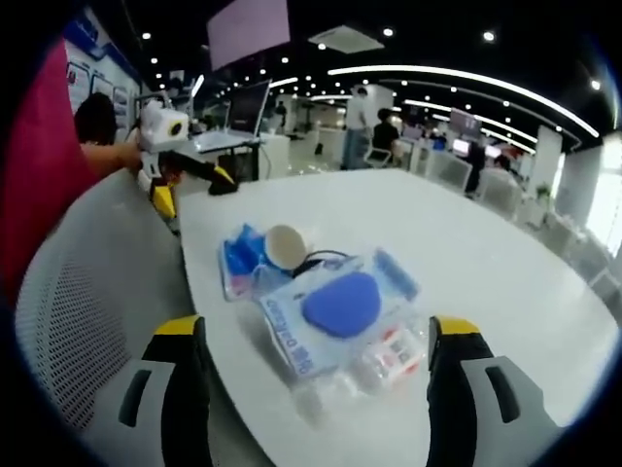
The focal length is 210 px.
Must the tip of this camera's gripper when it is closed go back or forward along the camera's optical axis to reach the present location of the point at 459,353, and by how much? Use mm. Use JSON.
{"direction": "back", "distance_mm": 68}

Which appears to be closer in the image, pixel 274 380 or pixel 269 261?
pixel 274 380

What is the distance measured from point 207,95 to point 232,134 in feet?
13.860

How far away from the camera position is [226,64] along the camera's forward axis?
657 mm

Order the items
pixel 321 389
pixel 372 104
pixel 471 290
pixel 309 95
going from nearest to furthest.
pixel 321 389 < pixel 471 290 < pixel 372 104 < pixel 309 95

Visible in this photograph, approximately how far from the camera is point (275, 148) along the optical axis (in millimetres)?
2025

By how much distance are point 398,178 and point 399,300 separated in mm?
871

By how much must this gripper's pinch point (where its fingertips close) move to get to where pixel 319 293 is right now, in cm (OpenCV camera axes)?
(-0.6, 2.3, 12.0)

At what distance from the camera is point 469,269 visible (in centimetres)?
36.1

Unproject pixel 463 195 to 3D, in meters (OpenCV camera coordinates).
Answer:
(1.584, -0.372, 1.779)

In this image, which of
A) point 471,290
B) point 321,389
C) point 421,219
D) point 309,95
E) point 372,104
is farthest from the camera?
point 309,95

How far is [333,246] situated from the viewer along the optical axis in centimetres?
40.4

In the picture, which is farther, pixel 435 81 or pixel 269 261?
pixel 435 81

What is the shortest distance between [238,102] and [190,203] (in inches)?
25.15

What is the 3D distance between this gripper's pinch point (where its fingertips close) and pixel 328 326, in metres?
0.106

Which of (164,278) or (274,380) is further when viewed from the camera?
(164,278)

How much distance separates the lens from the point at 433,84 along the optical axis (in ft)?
11.484

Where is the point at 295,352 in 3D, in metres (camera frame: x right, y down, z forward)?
(-0.020, 0.126, 0.185)

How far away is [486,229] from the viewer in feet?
1.876

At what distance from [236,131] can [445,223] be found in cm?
92.3

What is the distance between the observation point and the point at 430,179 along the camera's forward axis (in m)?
2.140

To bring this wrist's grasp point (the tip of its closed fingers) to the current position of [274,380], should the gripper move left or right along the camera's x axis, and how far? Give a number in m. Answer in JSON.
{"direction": "left", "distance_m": 0.054}

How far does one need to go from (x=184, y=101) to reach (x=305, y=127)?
318.2 cm

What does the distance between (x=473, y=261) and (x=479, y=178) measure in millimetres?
1867

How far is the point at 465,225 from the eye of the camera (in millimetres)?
572

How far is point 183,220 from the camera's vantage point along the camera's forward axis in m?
0.436

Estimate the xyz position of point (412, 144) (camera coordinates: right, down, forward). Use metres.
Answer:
(1.763, -1.547, 3.220)
